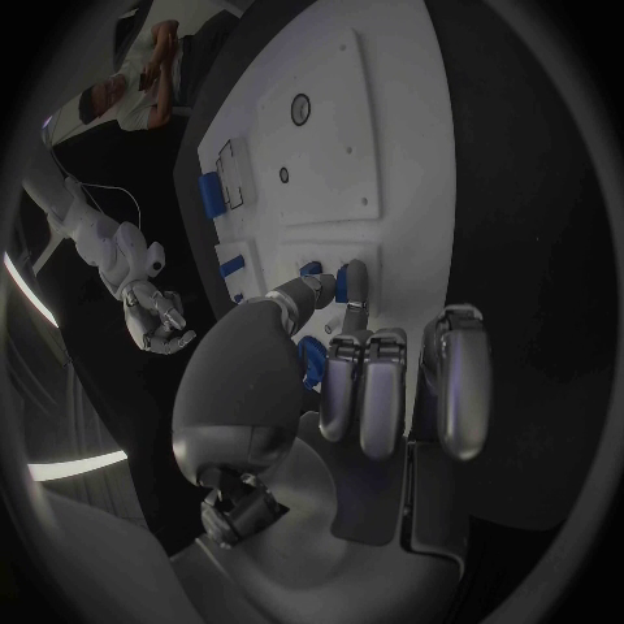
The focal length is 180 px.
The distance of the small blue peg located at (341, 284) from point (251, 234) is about 170 mm.
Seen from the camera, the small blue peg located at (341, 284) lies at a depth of 138 mm.
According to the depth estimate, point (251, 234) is 241 mm from the camera.
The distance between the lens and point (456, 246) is 92 mm.
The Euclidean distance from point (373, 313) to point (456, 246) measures 78 mm.
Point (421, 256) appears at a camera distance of 108 mm.
